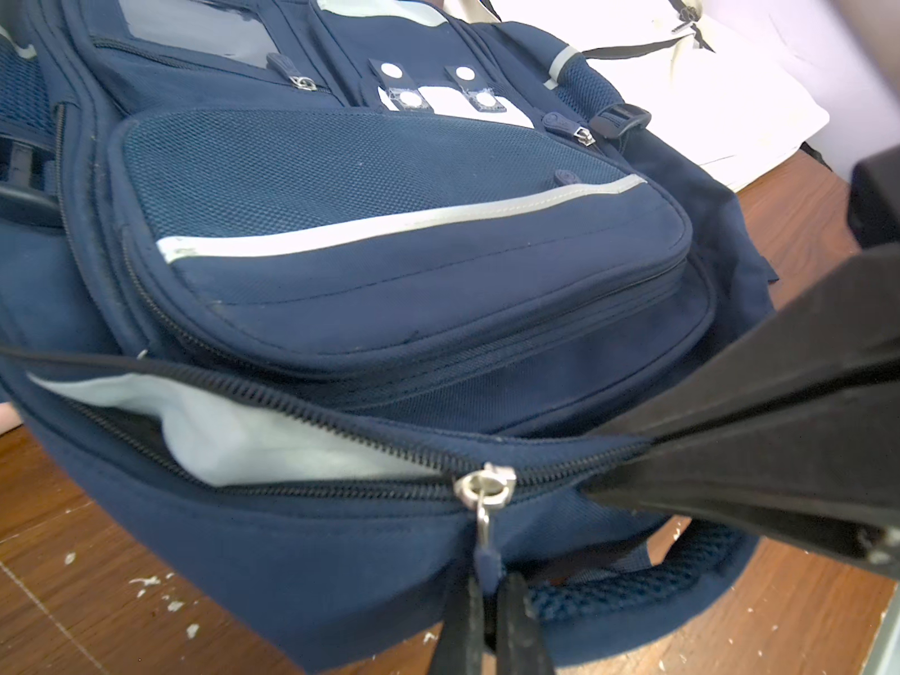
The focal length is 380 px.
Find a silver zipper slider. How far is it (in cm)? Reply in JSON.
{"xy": [485, 488], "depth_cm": 8.6}
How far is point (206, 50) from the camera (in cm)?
20.9
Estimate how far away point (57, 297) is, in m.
0.13
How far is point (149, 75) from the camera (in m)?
0.18
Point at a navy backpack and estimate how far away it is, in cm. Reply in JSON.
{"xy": [334, 251], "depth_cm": 12.6}
